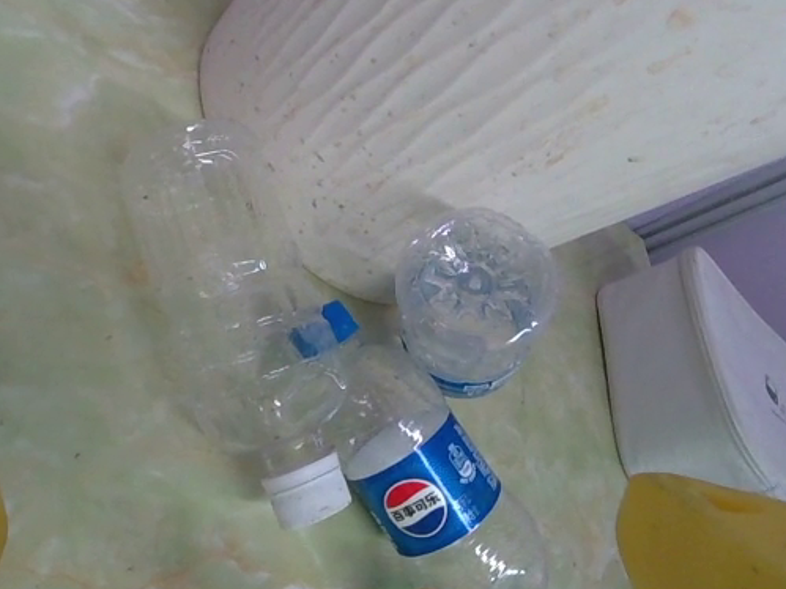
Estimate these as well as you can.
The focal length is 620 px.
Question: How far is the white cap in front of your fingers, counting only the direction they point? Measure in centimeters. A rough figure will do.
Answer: 9 centimetres.

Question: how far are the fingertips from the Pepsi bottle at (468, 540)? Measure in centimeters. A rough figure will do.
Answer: 20 centimetres.

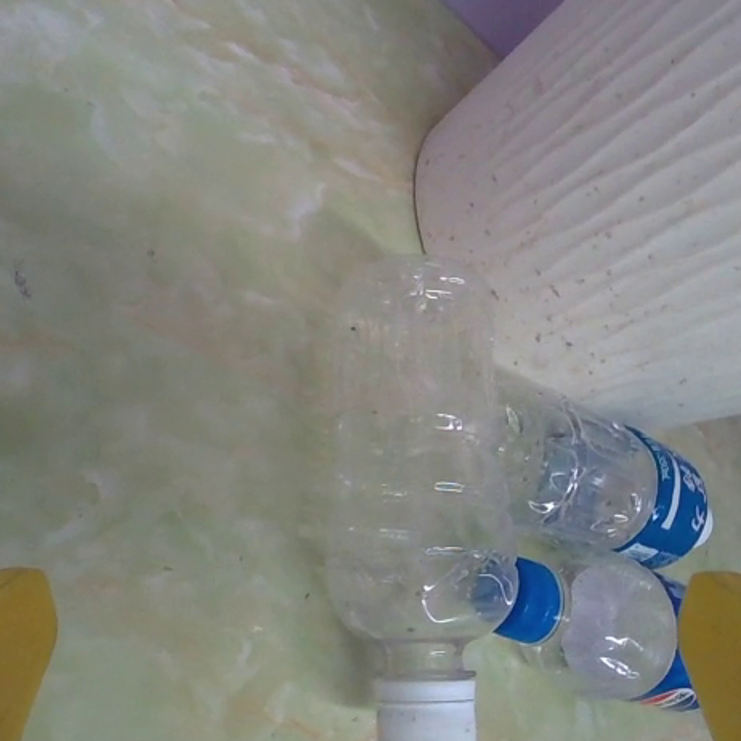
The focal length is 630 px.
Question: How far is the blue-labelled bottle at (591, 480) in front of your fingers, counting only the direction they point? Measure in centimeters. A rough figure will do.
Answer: 13 centimetres.

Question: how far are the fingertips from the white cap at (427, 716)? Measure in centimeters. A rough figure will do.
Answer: 11 centimetres.

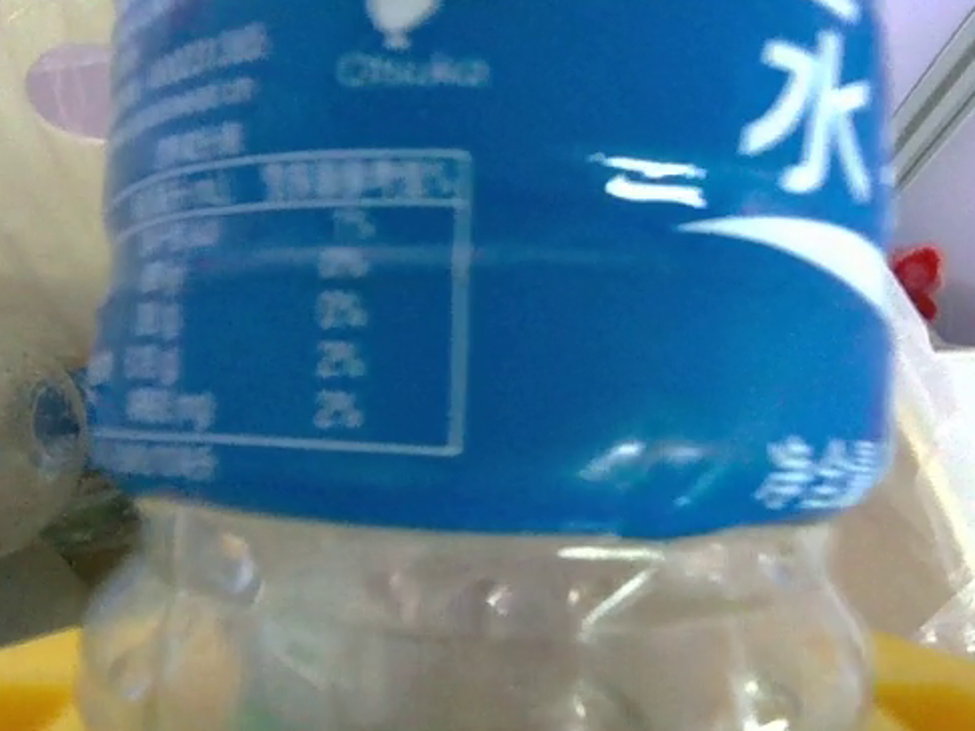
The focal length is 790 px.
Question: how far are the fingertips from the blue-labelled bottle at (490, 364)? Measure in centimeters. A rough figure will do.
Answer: 5 centimetres.

